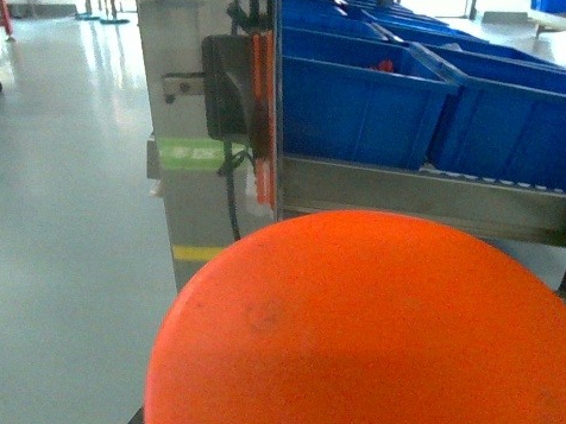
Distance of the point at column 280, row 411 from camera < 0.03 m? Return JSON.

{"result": false}

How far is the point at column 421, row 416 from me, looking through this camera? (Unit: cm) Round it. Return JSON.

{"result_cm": 6}

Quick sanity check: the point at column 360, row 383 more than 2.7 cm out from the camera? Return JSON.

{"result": true}

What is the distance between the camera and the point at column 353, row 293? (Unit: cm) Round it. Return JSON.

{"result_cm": 7}

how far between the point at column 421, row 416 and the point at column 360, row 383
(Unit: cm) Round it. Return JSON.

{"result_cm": 1}

